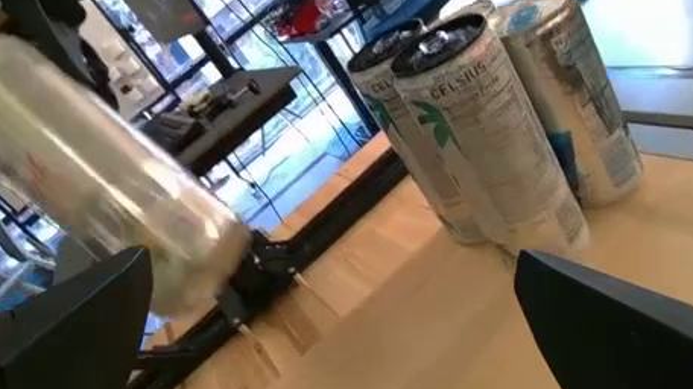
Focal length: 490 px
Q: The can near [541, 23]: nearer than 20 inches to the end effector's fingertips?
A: Yes.
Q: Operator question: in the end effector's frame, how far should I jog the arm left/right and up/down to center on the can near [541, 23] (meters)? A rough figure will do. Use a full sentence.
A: In the gripper's own frame, pointing the fingers straight at the can near [541, 23] calls for a shift of 0.11 meters right and 0.04 meters up.
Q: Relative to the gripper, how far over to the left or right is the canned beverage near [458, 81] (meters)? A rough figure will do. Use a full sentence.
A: The lateral offset of the canned beverage near [458, 81] from the gripper fingertips is 0.06 meters right.
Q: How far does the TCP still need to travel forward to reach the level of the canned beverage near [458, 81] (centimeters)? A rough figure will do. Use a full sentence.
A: Depth-wise, along the approach, the canned beverage near [458, 81] lies in front of the fingers by 14 centimeters.
